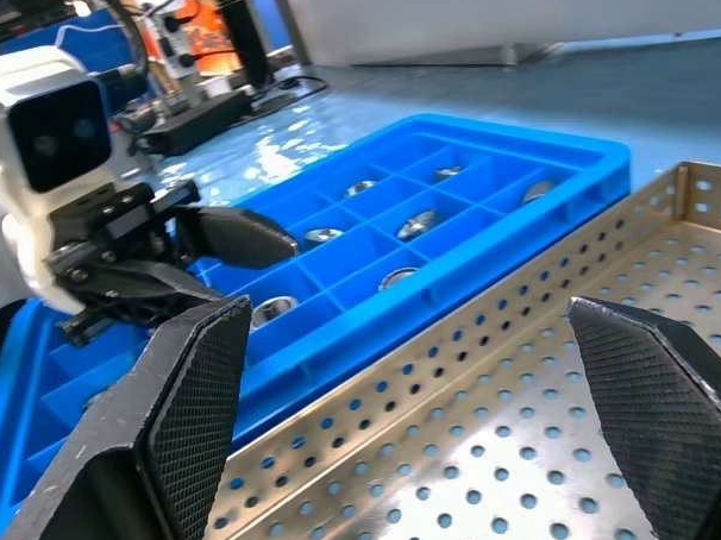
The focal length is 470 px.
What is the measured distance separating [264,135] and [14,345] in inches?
23.19

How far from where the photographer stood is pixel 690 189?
0.871ft

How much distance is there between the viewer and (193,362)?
0.236 ft

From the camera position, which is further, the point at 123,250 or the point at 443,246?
the point at 443,246

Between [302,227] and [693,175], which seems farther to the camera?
[302,227]

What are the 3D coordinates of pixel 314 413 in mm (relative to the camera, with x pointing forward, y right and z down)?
(198, -19, 61)

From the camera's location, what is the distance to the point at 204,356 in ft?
0.248

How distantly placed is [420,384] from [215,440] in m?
0.156

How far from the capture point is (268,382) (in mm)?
197

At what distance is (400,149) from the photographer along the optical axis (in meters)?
0.413

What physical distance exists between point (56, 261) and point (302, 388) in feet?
0.375

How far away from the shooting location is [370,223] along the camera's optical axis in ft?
1.021

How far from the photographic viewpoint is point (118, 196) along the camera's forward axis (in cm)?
20.4

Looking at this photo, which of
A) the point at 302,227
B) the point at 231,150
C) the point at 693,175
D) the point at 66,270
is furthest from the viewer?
the point at 231,150

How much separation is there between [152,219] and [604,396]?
0.195 metres

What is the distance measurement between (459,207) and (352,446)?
16.3 cm

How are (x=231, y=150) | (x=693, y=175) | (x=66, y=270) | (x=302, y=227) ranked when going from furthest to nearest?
(x=231, y=150), (x=302, y=227), (x=693, y=175), (x=66, y=270)

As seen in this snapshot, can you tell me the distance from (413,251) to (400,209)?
5.5 centimetres

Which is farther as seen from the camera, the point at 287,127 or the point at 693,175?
the point at 287,127

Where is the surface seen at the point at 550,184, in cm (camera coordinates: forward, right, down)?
(28.4, 11.6, -5.2)

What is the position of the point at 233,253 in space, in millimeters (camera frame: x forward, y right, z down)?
(211, -57, -7)

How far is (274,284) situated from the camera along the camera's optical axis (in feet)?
0.969

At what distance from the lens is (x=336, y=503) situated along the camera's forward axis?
0.650 ft
